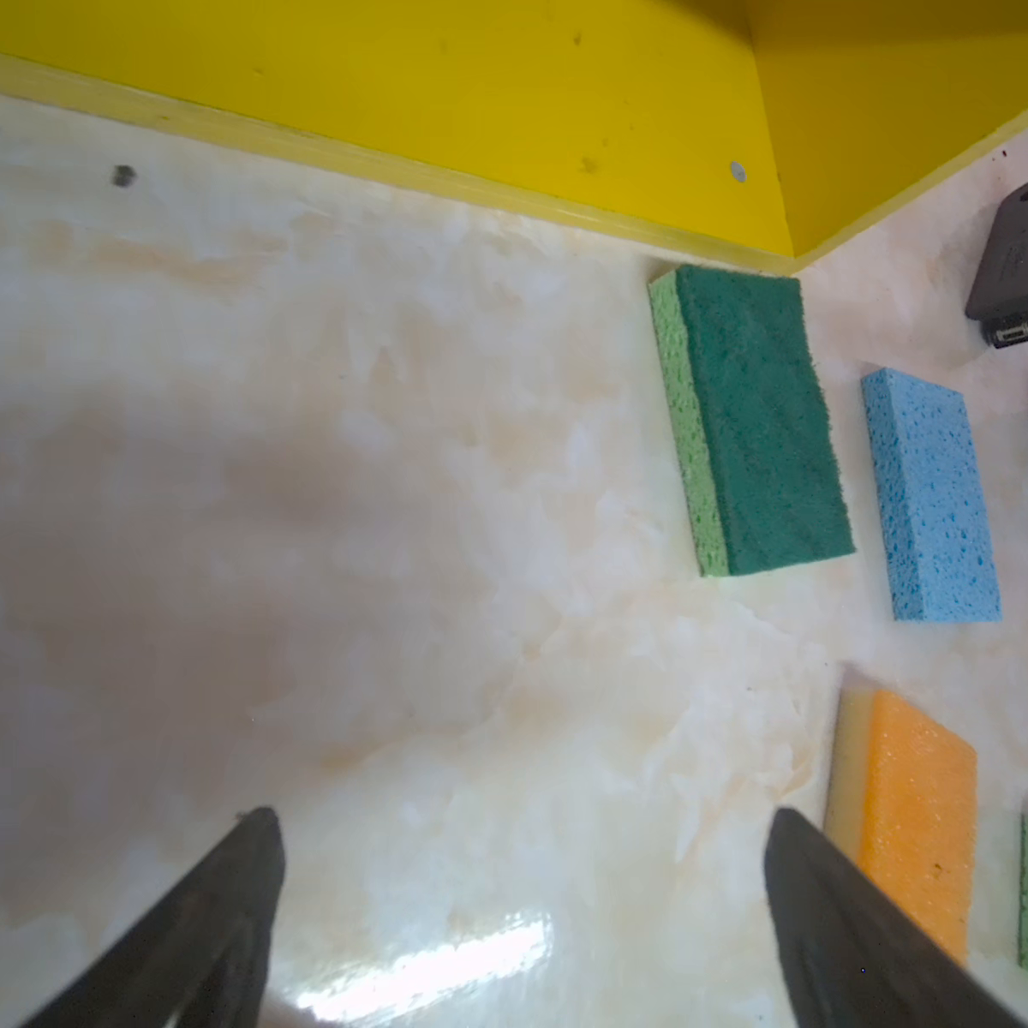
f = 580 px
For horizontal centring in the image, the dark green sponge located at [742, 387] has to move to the left.
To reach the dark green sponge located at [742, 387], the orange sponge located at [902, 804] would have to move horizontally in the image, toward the left.
